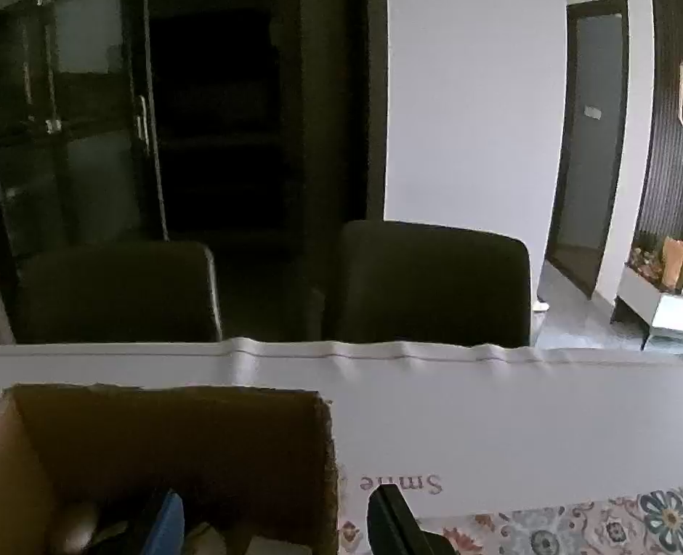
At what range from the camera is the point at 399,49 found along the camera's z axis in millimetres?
1209

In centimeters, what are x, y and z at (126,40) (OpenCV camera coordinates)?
(-64.1, -82.5, 120.5)

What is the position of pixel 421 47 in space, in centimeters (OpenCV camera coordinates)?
(25.5, -70.0, 121.0)

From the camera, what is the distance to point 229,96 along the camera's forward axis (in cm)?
139.3

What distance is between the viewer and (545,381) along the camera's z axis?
0.562 meters

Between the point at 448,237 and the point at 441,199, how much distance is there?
65.3 centimetres

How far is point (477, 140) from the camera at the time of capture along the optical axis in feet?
4.385

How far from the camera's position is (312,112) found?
57.88 inches

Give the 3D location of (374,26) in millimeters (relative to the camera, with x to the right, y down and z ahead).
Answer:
(122, -747, 1174)

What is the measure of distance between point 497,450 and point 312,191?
126.0 cm

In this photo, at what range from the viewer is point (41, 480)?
27.3cm

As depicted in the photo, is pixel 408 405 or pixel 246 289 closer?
pixel 408 405

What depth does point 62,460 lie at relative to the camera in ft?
0.910

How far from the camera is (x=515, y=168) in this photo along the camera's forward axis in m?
1.380

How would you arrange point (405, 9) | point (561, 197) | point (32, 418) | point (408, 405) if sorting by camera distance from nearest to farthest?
point (32, 418) < point (408, 405) < point (405, 9) < point (561, 197)

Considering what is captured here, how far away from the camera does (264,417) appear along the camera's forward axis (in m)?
0.272

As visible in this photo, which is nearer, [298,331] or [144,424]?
[144,424]

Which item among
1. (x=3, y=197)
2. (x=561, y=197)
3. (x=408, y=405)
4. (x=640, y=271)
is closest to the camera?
(x=408, y=405)

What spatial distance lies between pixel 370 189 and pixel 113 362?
3.242ft

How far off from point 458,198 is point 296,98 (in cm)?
62.0

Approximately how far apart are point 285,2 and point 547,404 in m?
1.419

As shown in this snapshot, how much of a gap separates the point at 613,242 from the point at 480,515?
278.4 cm

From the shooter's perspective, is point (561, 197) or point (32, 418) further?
point (561, 197)
